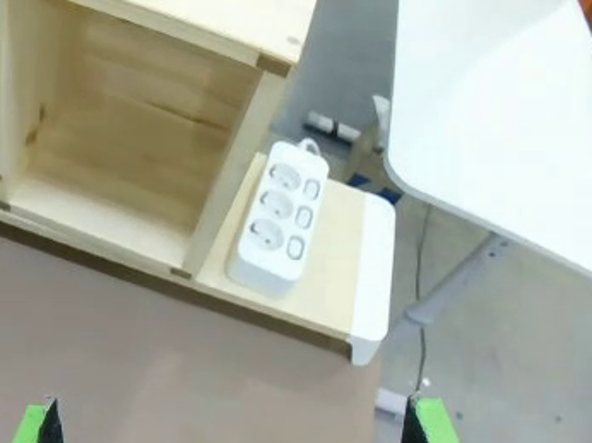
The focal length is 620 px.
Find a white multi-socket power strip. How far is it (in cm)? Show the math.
Pixel: (269, 257)
Opposite edges: (252, 203), (314, 227)
Size in pixels = √((314 - 252)² + (227 - 203)²) = 66 px
Physical size ≈ 6.9 cm
Distance from the camera = focal length · physical size / size in pixels = 620 · 6.9 / 66 = 64.8 cm
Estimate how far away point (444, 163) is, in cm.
93.5
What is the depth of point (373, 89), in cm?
263.8
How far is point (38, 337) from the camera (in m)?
0.58
